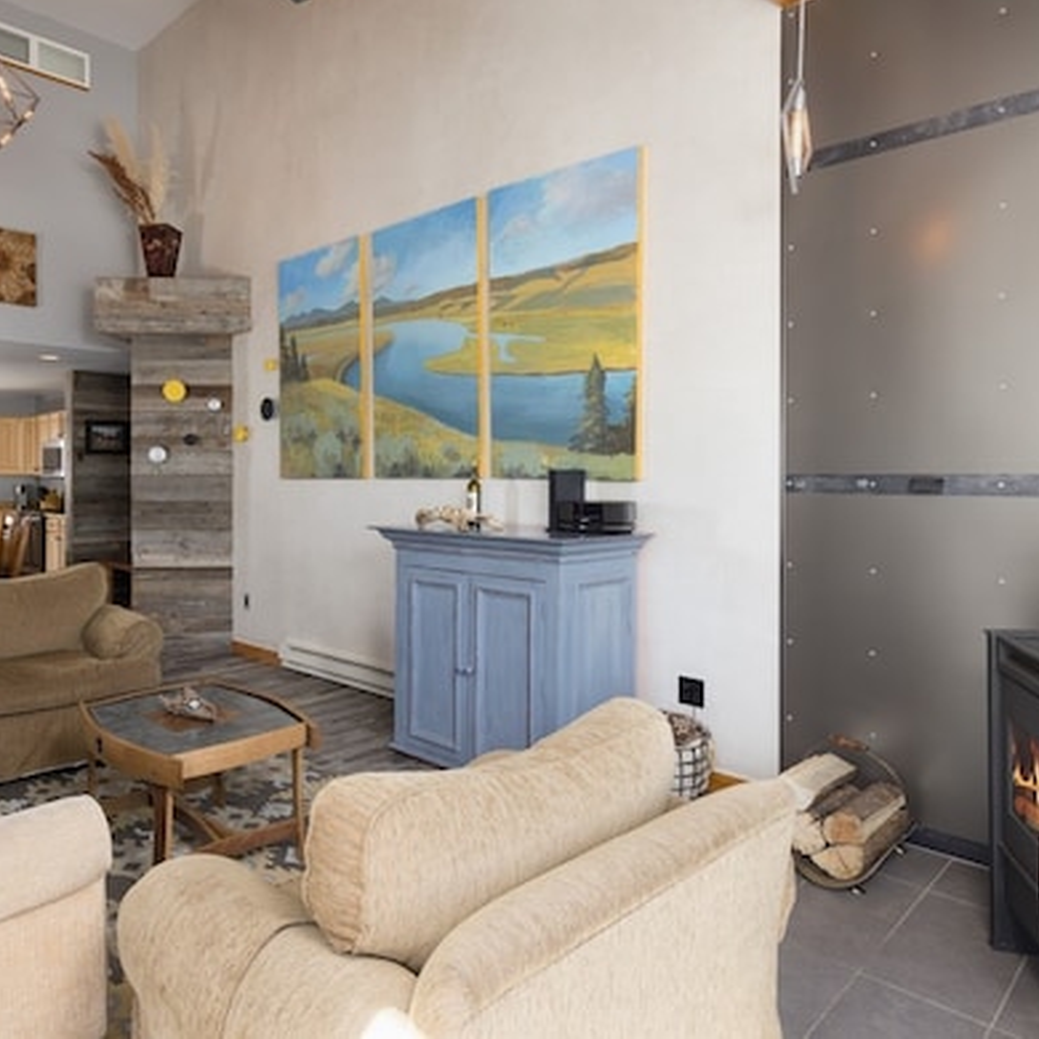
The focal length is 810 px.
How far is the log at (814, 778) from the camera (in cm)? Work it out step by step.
Endpoints: (796, 802), (855, 765)
Real span ≈ 23.9 cm
Span in the image = √((855 - 796)² + (802 - 765)²) = 70 px
Depth = focal length × real span / span in the image = 810 × 23.9 / 70 = 276.6 cm
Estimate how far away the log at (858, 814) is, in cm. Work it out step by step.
Endpoints: (826, 842), (898, 788)
Real span ≈ 29.7 cm
Span in the image = √((898 - 826)² + (842 - 788)²) = 90 px
Depth = focal length × real span / span in the image = 810 × 29.7 / 90 = 267.3 cm
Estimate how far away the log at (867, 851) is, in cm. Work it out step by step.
Endpoints: (814, 872), (909, 825)
Real span ≈ 33.8 cm
Span in the image = √((909 - 814)² + (872 - 825)²) = 106 px
Depth = focal length × real span / span in the image = 810 × 33.8 / 106 = 258.3 cm
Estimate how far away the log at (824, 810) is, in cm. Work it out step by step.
Endpoints: (842, 783), (801, 855)
Real span ≈ 27.0 cm
Span in the image = √((842 - 801)² + (855 - 783)²) = 83 px
Depth = focal length × real span / span in the image = 810 × 27.0 / 83 = 263.5 cm
